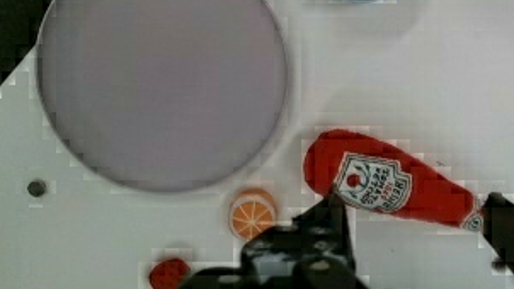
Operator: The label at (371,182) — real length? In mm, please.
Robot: It's 70 mm long.
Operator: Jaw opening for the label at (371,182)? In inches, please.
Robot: Approximately 1.8 in.
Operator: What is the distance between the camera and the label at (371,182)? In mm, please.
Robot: The label at (371,182) sits about 494 mm away.
